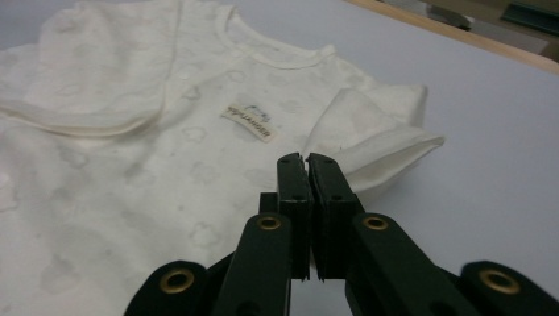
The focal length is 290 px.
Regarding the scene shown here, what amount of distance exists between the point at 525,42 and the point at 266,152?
201.3 centimetres

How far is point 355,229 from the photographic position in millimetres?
69

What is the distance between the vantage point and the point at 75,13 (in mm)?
230

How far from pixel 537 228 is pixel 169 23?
0.325 m

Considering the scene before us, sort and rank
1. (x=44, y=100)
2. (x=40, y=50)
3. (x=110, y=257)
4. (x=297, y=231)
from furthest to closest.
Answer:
1. (x=40, y=50)
2. (x=44, y=100)
3. (x=110, y=257)
4. (x=297, y=231)

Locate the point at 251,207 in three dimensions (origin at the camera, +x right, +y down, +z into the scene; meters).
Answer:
(-0.015, 0.027, 0.157)

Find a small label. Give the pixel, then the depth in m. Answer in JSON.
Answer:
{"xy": [251, 123], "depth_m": 0.197}

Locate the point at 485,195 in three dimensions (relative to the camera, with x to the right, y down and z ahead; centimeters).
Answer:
(13.3, 2.4, 18.1)

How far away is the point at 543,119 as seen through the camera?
242 millimetres

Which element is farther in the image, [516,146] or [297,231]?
[516,146]

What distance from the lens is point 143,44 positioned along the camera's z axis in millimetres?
242

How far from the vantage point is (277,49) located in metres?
0.266

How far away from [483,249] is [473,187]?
0.145ft

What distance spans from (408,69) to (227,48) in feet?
0.555

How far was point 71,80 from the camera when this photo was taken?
0.201m

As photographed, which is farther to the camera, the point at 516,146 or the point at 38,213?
the point at 516,146

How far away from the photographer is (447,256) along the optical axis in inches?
5.96

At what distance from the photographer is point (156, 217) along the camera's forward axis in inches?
5.71
